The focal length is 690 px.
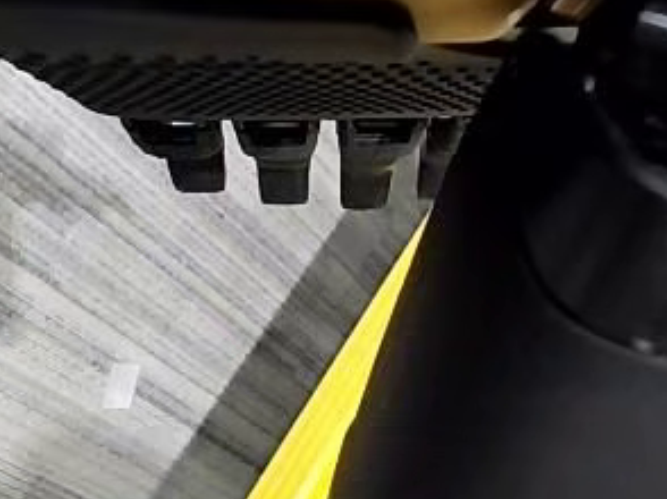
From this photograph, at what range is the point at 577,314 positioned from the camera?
0.064 m

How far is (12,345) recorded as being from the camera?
529 millimetres

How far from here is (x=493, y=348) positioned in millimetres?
70

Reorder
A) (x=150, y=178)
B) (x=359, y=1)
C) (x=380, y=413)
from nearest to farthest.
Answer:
(x=359, y=1)
(x=380, y=413)
(x=150, y=178)

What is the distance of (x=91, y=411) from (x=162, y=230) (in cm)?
16.4

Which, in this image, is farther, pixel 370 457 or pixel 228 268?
pixel 228 268

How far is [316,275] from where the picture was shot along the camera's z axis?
0.707 meters

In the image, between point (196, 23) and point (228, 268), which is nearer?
point (196, 23)

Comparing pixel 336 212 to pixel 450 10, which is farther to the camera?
pixel 336 212

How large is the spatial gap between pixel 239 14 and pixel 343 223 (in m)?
0.665

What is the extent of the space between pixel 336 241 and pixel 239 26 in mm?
661

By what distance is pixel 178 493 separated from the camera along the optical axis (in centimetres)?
63.1

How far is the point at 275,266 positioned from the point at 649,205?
62.2 cm

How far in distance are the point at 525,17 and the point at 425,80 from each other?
0.94 inches

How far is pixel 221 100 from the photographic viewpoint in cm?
9.8

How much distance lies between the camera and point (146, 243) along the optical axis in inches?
23.18

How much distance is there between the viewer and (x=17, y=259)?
20.63 inches

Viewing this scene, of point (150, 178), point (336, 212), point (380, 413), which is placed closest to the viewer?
point (380, 413)

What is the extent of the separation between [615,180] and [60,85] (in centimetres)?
6.8

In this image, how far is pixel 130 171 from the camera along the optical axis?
574 mm

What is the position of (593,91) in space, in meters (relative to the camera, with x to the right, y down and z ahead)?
(0.024, -0.014, 0.062)

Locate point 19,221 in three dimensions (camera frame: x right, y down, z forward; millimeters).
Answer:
(-241, -23, 523)

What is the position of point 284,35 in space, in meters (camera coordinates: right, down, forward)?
(-0.004, -0.020, 0.062)
